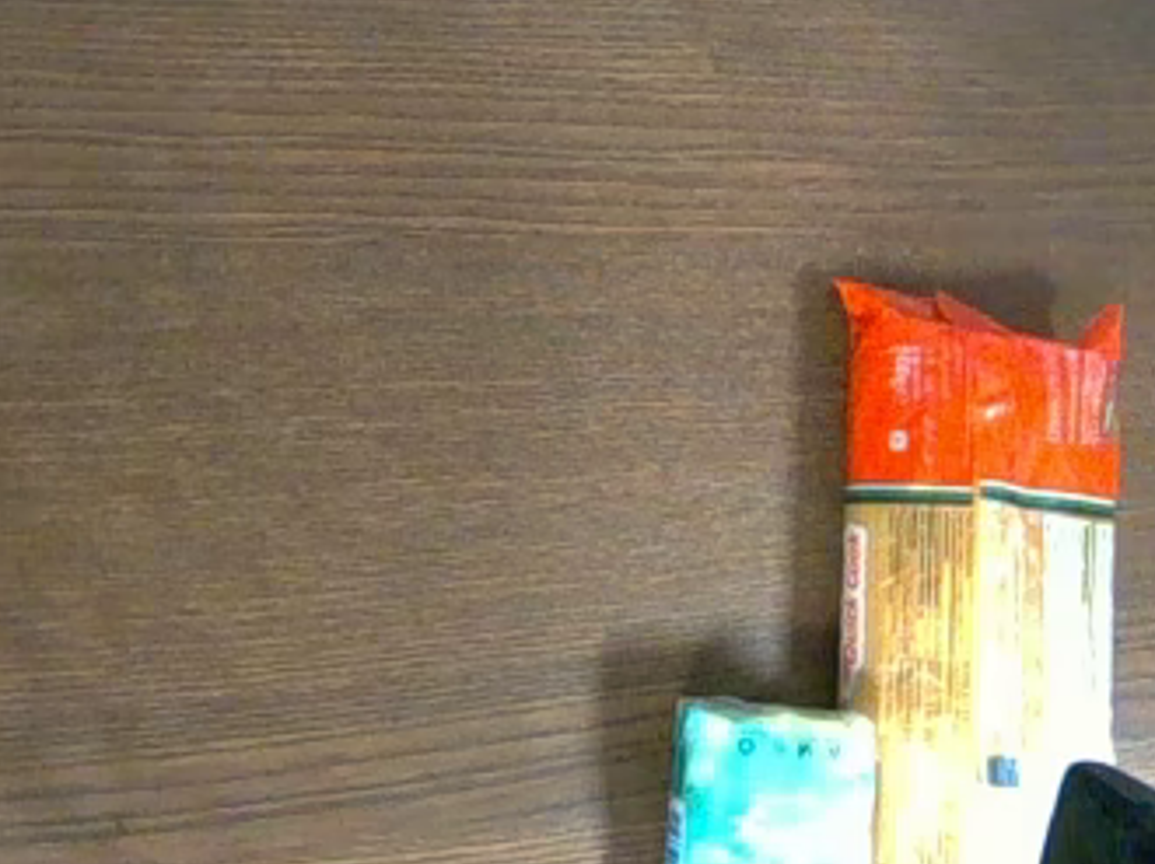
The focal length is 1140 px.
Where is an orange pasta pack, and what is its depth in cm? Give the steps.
Position in the image: (985, 400)
Opposite edges: (841, 669), (1111, 672)
Size in the image = √((1111 − 841)² + (672 − 669)²) = 270 px
Real size ≈ 7.7 cm
Depth = focal length × real size / size in the image = 1140 × 7.7 / 270 = 32.5 cm
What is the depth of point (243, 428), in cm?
32.8
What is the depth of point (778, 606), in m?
0.351
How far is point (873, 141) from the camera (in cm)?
37.6
